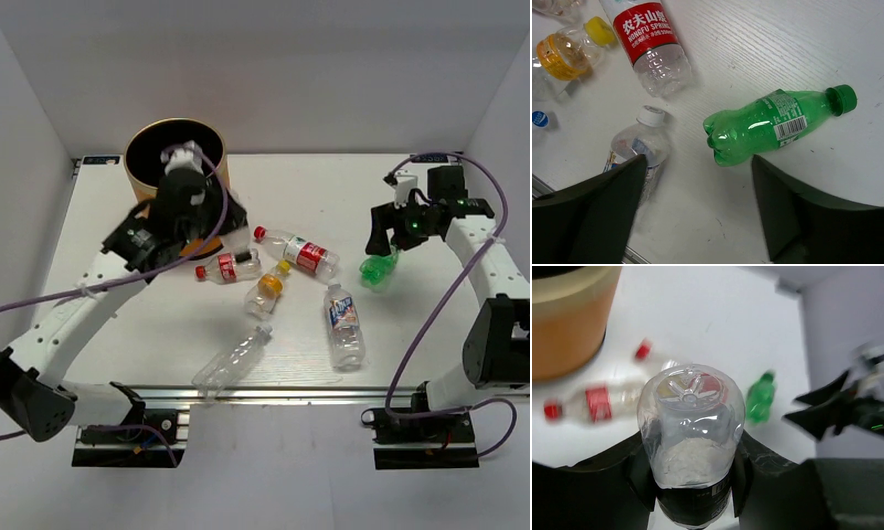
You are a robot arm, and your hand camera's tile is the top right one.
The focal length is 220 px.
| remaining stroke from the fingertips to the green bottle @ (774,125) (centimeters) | 5.7 |
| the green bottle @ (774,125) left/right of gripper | right |
